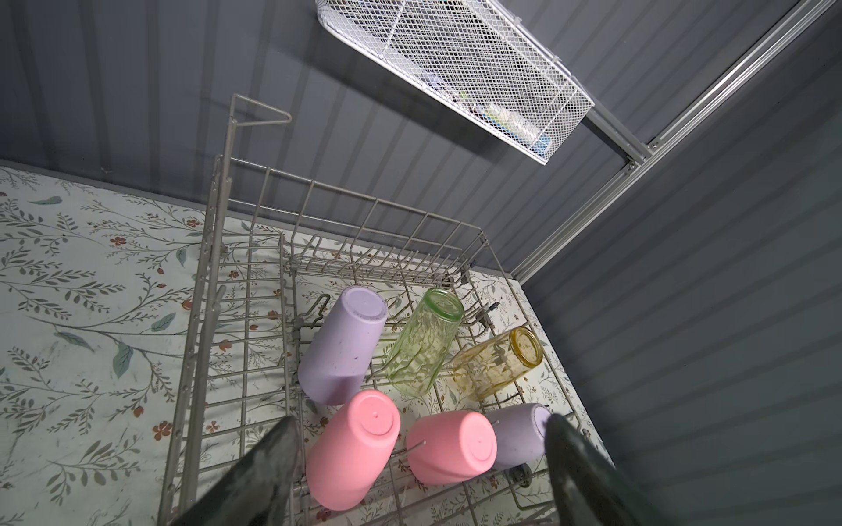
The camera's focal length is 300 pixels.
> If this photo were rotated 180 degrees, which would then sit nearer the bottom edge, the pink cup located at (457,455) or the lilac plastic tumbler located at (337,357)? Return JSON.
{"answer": "the lilac plastic tumbler"}
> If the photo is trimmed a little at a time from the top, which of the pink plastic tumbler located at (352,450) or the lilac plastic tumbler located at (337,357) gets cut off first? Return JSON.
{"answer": "the lilac plastic tumbler"}
